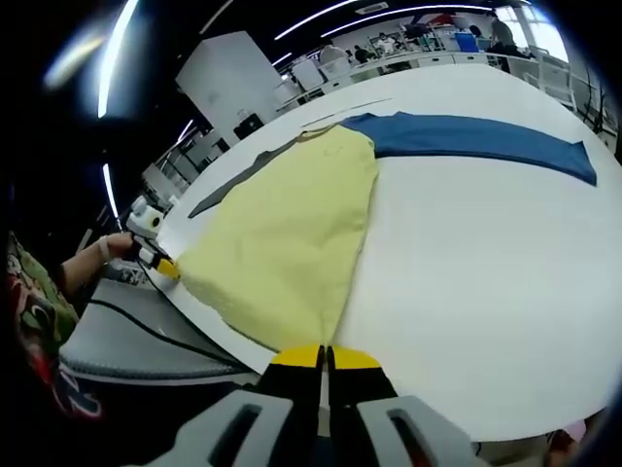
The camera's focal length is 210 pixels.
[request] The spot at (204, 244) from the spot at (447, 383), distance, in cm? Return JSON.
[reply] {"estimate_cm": 37.2}
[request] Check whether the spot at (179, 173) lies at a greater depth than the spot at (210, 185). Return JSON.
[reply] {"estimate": true}
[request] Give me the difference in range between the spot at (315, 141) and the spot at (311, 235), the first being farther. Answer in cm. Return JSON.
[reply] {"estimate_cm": 18.0}
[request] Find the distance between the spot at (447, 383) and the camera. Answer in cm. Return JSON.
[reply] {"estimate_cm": 7.3}
